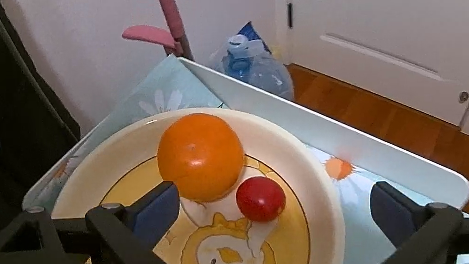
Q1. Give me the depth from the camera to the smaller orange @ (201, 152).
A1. Roughly 22.3 centimeters.

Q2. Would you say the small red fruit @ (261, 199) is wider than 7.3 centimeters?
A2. Nope.

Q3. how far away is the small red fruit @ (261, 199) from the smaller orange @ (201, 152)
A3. Roughly 4.9 centimeters.

